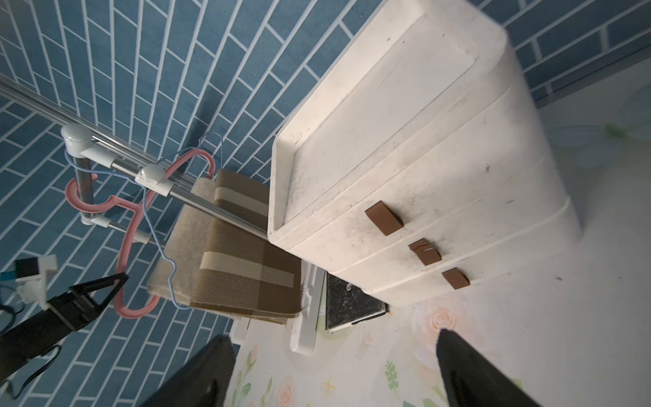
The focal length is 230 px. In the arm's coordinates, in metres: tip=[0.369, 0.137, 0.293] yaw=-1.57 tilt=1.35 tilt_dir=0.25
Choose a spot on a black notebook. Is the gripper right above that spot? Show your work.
Black notebook: pixel (351, 307)
Spot straight below the gripper: below the image
Error right in the image ~ -0.217 m
Error up in the image ~ 0.157 m
Image right, in the arm's axes = (cos(yaw), sin(yaw)) = (cos(-1.57), sin(-1.57)) = (0.001, -1.000)
Image up, in the arm's axes = (-sin(yaw), cos(yaw)) = (1.000, 0.001)
Move = error right * image right + error up * image up = -0.217 * (0.001, -1.000) + 0.157 * (1.000, 0.001) = (0.157, 0.217) m
New position = tip + move = (0.369, 0.137) + (0.157, 0.217) = (0.526, 0.354) m
Distance to move = sqrt(0.157**2 + 0.217**2) = 0.268 m
Lined up (within 0.02 m)? 0.268 >= 0.02, so no
